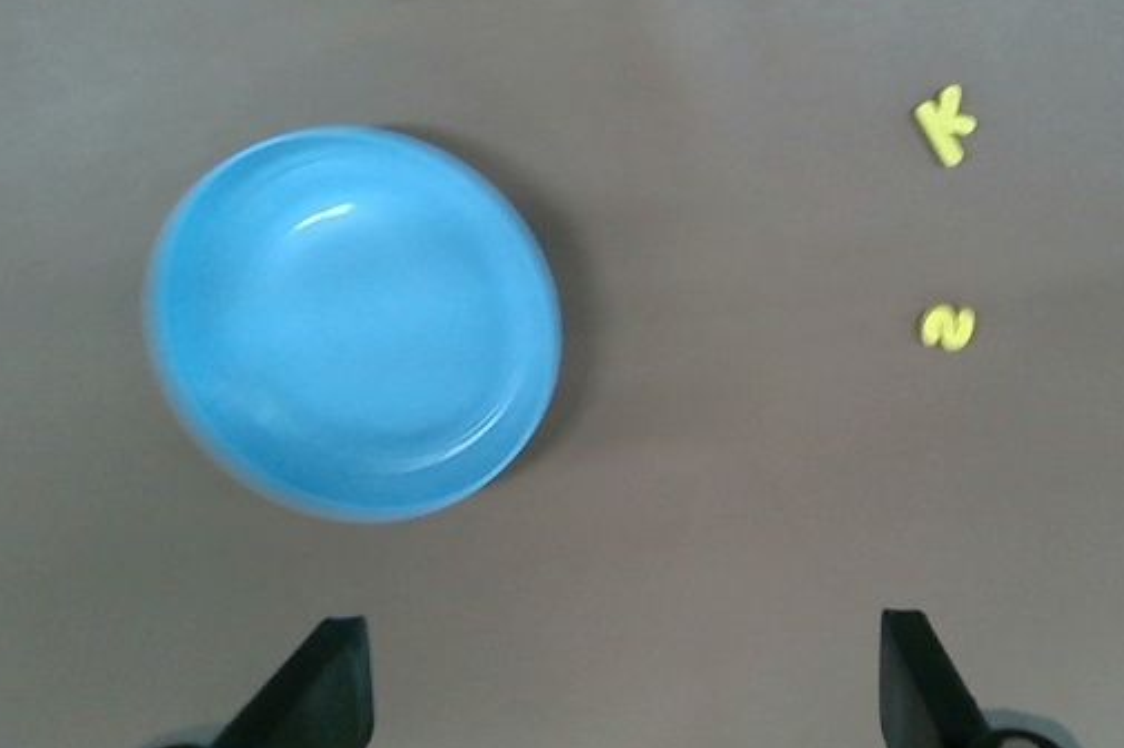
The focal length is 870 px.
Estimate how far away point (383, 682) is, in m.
0.50
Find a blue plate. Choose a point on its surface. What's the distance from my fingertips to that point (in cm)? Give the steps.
Where the fingertips would meet: at (629, 629), depth ≈ 16.4 cm
Blue plate: at (357, 332), depth ≈ 43.8 cm
Ahead = object depth - fingertip depth = 43.8 - 16.4 = 27.4 cm
Right of the fingertips ≈ -15.6 cm
Down from the fingertips ≈ -4.7 cm
Total distance = √(ahead² + right² + down²) = √(27.4² + (-15.6)² + (-4.7)²) = 31.9 cm
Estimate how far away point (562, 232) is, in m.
0.43
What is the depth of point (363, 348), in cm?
44.0
